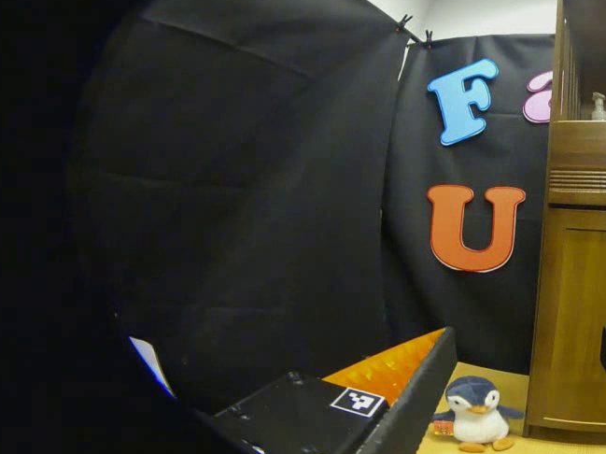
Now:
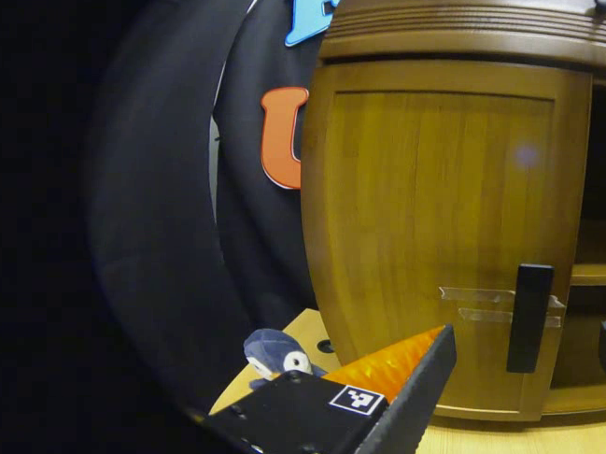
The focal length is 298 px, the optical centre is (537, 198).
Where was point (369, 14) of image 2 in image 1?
[579, 171]
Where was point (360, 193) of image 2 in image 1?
[584, 292]
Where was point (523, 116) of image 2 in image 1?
out of view
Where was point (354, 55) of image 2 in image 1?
[577, 204]
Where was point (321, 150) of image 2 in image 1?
[559, 267]
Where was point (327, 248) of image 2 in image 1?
[552, 324]
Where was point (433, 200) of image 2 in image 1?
out of view
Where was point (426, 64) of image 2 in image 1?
out of view
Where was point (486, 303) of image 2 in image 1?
out of view
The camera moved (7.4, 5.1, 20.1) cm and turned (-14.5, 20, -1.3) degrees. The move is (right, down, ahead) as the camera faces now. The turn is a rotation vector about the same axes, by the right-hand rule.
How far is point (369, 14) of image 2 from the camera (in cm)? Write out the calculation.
In image 1: (579, 171)
Lens distortion: too large to triangulate
Depth by eye: about 19.9 cm
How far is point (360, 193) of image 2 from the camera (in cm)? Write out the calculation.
In image 1: (584, 292)
Lens distortion: too large to triangulate
Depth by eye: about 23.2 cm
